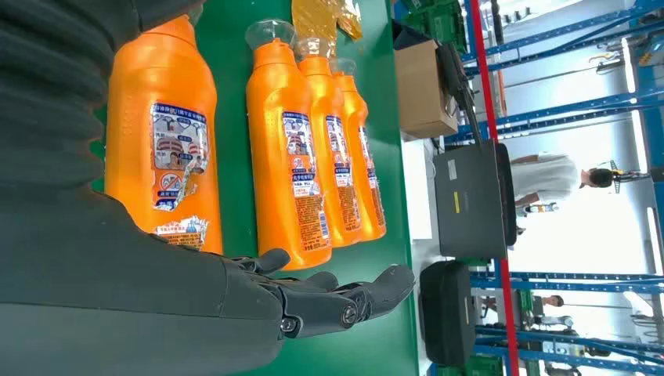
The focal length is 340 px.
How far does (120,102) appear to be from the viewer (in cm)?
24.1

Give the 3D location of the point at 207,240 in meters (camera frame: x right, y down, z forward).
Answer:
(-0.095, 0.037, 0.259)

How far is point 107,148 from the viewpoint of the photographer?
0.240m

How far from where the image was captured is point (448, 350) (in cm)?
82.7

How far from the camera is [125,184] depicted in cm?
23.1

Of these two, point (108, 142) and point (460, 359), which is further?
point (460, 359)

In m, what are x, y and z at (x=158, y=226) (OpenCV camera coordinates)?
(-0.119, 0.024, 0.232)

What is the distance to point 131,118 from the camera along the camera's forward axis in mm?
238

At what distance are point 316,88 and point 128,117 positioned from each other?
0.257 meters

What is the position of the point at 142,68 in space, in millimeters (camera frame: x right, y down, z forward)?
(-138, -91, 245)

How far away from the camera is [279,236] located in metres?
0.363

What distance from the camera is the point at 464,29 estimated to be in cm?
244.6

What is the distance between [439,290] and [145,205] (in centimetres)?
78.6

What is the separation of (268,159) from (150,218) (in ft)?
0.524

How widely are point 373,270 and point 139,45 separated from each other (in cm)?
54.0

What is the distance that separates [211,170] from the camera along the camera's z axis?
0.906 feet

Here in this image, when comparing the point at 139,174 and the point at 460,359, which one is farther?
the point at 460,359

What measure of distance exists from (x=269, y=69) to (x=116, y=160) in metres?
0.208

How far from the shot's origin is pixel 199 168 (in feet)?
0.852

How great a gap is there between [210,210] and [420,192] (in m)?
0.701
